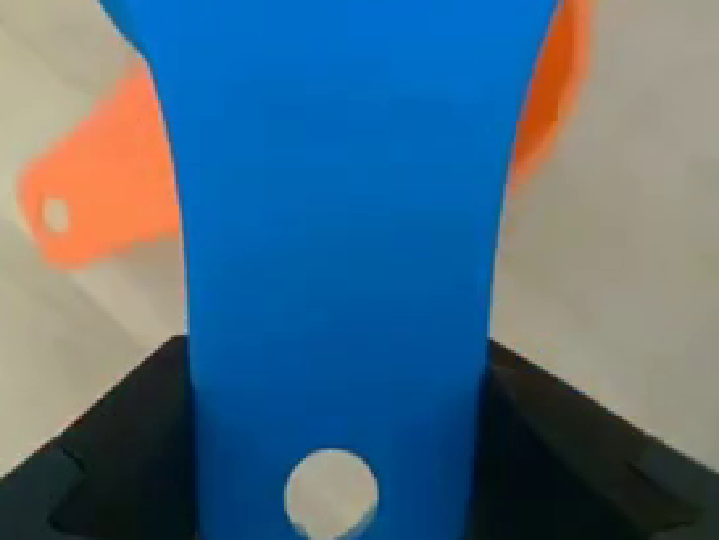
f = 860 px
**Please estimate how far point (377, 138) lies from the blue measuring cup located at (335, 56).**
That's roughly 9 mm.

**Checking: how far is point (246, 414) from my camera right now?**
Close to 90 mm.

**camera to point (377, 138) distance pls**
That's 84 mm.

